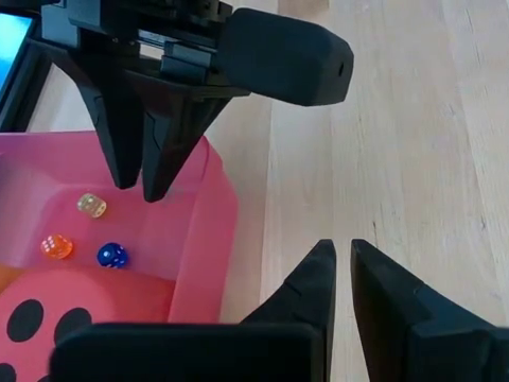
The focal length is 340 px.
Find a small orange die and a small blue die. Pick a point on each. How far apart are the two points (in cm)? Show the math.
Small orange die: pixel (55, 245), depth ≈ 24.6 cm
Small blue die: pixel (112, 255), depth ≈ 24.5 cm
Gap across the image ≈ 4.3 cm
Depth gap = 24.6 − 24.5 = 0.1 cm
Straight-line distance = √(gap across the image² + depth gap²) = √(4.3² + 0.1²) = 4.3 cm
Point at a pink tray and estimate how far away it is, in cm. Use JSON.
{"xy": [30, 171], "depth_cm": 26.7}
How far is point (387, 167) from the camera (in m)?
0.245
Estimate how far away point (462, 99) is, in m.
0.255
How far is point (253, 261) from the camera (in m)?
0.236
